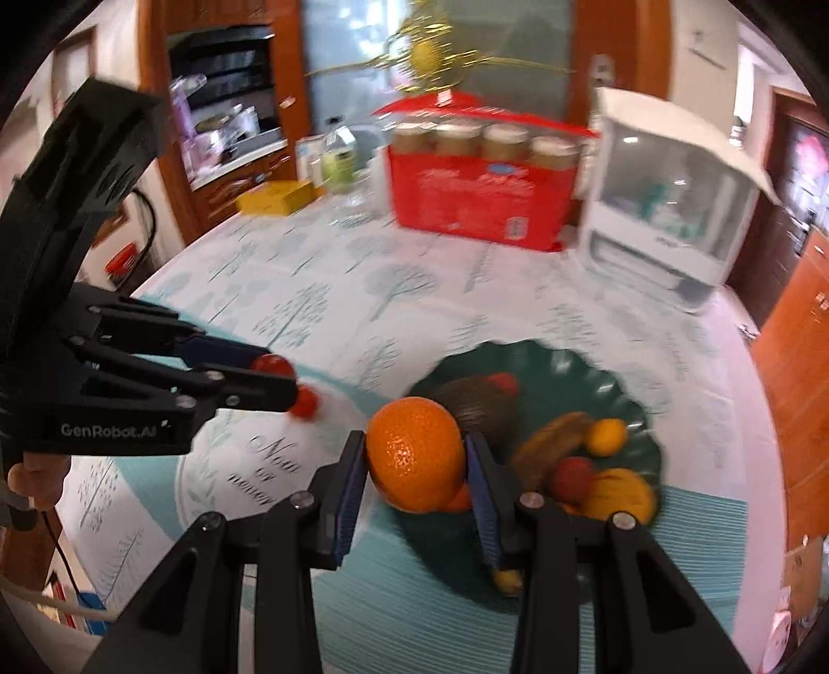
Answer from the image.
The z-distance from the camera to the orange at (x=415, y=454) is 10 centimeters.
The orange at (x=415, y=454) is approximately 3 centimeters in width.
The distance separating the orange at (x=415, y=454) and the dark green wavy-rimmed bowl at (x=559, y=382) is roughly 22 centimeters.
